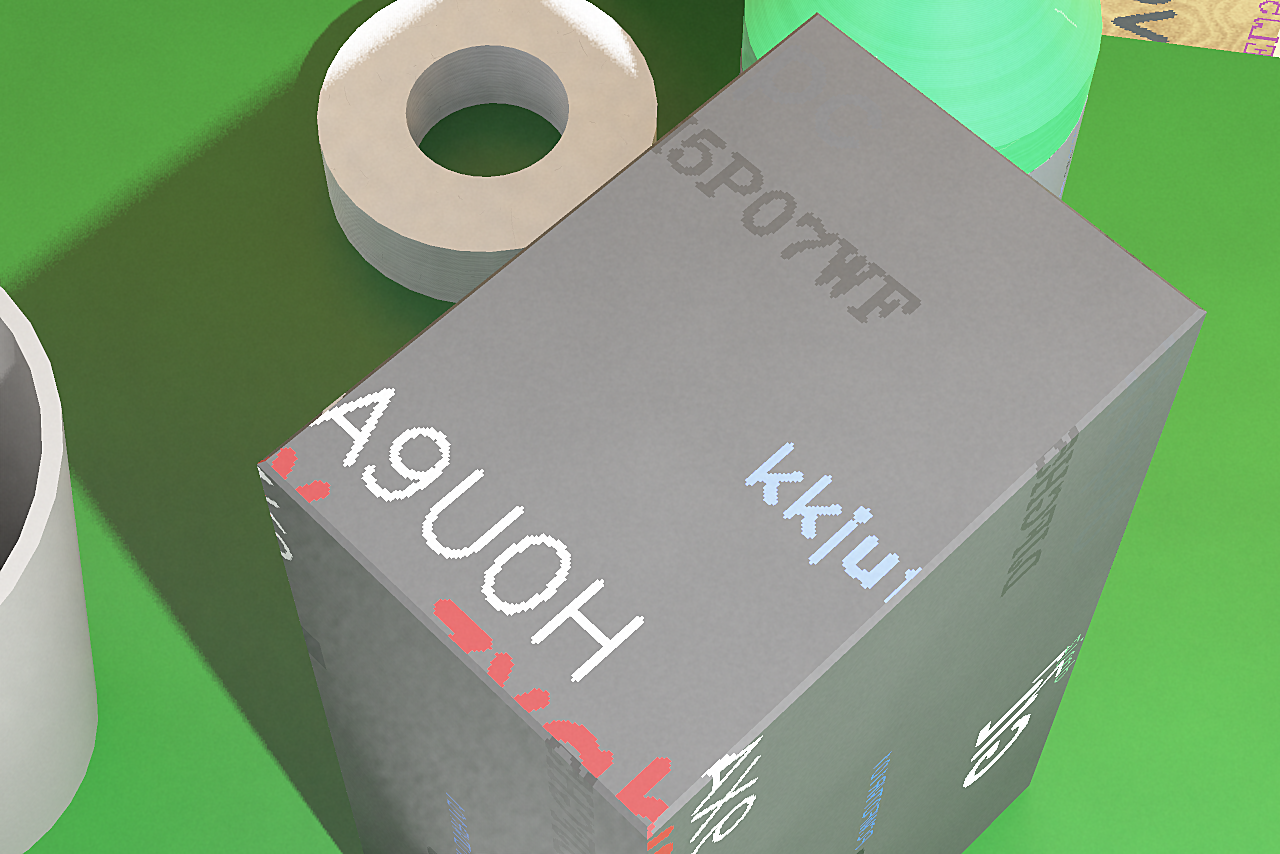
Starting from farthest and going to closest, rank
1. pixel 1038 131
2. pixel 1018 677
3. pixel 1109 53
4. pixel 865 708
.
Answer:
pixel 1109 53 > pixel 1038 131 > pixel 1018 677 > pixel 865 708

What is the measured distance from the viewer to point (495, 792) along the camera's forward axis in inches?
12.13

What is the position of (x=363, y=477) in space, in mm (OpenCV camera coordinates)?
(-32, 6, 290)

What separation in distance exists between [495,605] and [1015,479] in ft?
0.204

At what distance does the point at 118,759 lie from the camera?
1.446ft

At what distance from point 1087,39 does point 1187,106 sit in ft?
0.377

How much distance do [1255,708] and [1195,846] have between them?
2.9cm

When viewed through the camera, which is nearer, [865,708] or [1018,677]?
[865,708]

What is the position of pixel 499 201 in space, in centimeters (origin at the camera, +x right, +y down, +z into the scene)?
(-2.7, -4.3, 47.7)

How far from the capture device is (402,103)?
48.8cm

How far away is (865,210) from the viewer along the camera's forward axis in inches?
12.14

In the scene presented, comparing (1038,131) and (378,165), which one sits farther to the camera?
(378,165)

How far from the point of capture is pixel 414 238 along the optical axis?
1.550 ft

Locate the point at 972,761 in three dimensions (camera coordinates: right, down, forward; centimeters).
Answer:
(5.1, 5.1, 38.2)

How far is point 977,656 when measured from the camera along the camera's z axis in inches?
13.15

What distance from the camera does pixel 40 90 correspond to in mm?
513

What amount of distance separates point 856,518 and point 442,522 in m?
0.048

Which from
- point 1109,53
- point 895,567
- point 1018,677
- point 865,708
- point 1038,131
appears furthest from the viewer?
point 1109,53

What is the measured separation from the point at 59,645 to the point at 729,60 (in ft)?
0.666

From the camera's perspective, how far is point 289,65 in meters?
0.517

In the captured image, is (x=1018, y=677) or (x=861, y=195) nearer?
(x=861, y=195)

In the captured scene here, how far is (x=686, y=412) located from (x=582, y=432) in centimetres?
1.3

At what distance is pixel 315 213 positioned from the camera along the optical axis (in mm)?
498
